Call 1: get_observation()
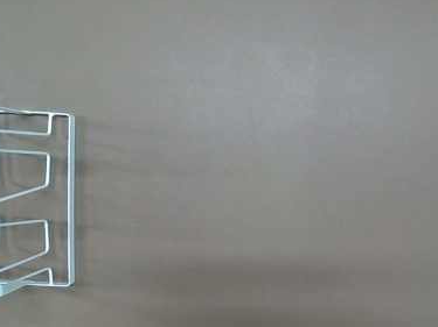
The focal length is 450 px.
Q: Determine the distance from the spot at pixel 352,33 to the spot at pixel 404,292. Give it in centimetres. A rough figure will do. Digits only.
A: 34
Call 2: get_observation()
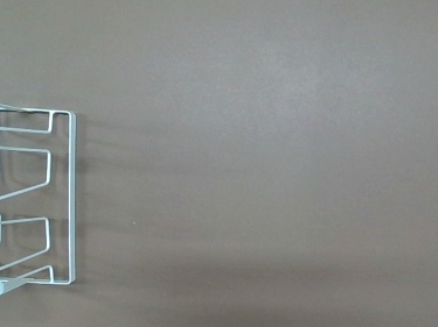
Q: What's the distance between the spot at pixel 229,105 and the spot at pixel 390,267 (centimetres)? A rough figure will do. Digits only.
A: 30
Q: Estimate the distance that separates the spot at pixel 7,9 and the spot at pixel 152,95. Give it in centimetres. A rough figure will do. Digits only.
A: 21
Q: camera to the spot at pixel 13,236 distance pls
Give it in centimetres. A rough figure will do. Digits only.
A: 63
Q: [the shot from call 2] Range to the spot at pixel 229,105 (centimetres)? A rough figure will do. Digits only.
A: 58
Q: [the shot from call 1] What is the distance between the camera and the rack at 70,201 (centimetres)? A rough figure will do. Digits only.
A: 62
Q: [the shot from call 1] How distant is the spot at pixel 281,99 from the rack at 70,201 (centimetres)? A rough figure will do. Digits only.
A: 31
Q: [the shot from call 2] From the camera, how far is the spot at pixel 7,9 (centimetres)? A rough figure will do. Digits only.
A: 62
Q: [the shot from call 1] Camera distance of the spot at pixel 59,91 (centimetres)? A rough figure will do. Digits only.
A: 62
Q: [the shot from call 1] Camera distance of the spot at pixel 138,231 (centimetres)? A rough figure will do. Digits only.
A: 60
